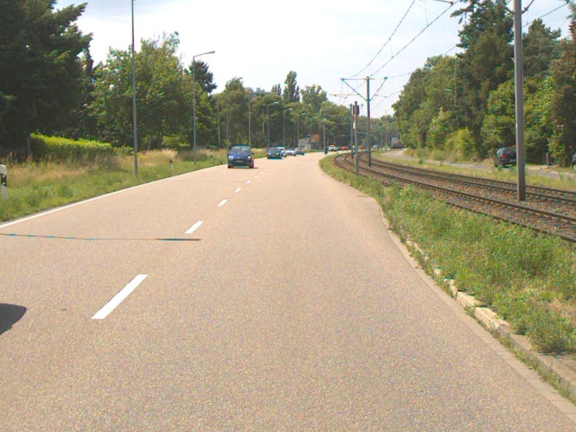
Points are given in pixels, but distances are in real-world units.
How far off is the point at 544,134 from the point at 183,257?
64375 millimetres

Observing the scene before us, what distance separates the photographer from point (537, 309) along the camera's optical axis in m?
8.50

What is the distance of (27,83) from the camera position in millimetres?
56301

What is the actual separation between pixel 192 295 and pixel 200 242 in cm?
605

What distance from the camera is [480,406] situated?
21.1ft

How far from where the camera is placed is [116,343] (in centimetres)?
825

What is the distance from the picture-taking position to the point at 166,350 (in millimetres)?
7947

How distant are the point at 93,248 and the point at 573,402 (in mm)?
10777

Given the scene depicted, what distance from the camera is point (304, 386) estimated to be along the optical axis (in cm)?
682

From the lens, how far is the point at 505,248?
11198 millimetres

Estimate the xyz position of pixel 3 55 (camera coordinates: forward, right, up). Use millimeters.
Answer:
(59951, -16918, 9118)

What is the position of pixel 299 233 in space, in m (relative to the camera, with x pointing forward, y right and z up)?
(18.82, 0.22, -0.30)

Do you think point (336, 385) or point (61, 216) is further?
point (61, 216)

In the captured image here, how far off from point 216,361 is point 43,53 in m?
54.9

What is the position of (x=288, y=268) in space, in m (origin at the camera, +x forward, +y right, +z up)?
(13.20, 0.01, -0.65)

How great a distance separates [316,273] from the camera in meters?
12.7

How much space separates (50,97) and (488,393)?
55543 mm

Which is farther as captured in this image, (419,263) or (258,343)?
(419,263)

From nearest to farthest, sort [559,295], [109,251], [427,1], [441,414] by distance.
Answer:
1. [441,414]
2. [559,295]
3. [109,251]
4. [427,1]

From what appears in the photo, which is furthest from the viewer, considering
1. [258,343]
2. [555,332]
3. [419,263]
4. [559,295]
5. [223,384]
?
[419,263]

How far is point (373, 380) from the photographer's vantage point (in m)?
6.97

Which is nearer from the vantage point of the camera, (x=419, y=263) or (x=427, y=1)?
(x=419, y=263)

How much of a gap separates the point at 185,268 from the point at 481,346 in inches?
228
